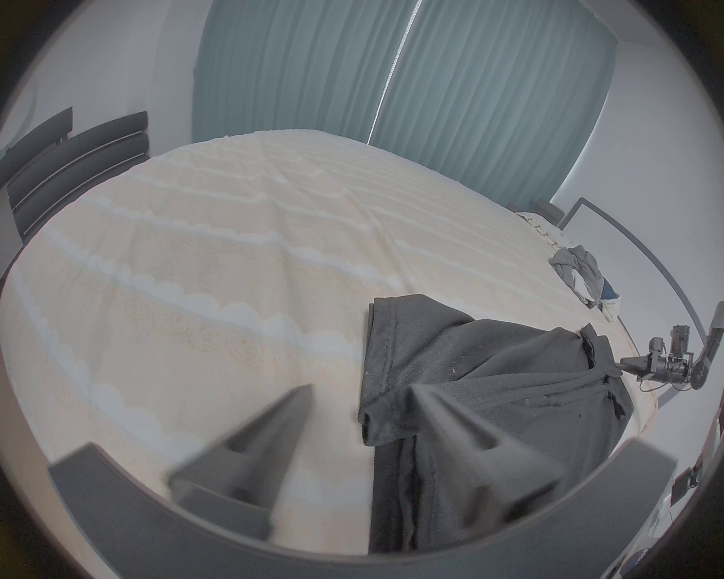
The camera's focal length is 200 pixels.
shallower of the point at x=341, y=305 and the point at x=472, y=170: the point at x=341, y=305
nearer item, the point at x=360, y=253 vs the point at x=365, y=167: the point at x=360, y=253
the point at x=297, y=176 depth from viewpoint: 11 inches
farther from lens, the point at x=333, y=434 or the point at x=204, y=216: the point at x=204, y=216
line length the point at x=472, y=170 to the point at x=333, y=434: 73 inches
